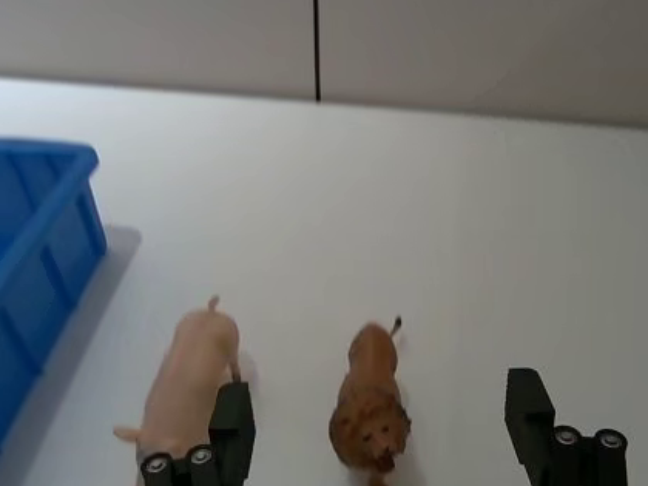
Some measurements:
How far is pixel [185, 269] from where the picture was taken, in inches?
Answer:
15.7
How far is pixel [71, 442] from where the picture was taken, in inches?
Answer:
12.0
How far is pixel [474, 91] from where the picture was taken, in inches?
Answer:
20.8
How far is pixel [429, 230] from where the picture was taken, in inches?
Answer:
16.8
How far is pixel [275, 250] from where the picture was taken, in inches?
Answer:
16.2
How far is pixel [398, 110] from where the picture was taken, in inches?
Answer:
21.7
